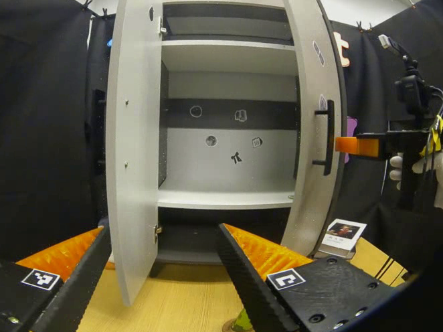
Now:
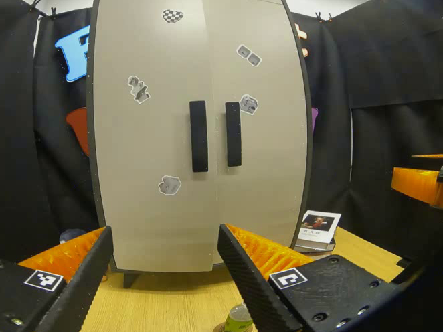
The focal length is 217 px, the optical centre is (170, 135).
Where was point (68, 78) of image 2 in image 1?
hidden
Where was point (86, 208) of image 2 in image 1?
hidden
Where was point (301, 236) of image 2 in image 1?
[325, 242]
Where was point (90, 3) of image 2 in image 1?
hidden
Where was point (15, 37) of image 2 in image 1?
[69, 34]
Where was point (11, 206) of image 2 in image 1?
[52, 191]
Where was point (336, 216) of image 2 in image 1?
[361, 226]
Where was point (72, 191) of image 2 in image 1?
hidden
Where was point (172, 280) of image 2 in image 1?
[196, 273]
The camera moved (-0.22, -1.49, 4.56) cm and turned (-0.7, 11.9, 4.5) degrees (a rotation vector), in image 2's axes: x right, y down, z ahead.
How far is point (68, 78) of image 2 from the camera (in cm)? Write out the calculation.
Same point in image 1: hidden, so can't triangulate
Depth ≈ 99.9 cm
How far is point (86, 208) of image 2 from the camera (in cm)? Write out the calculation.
Same point in image 1: hidden, so can't triangulate
Depth ≈ 107.5 cm
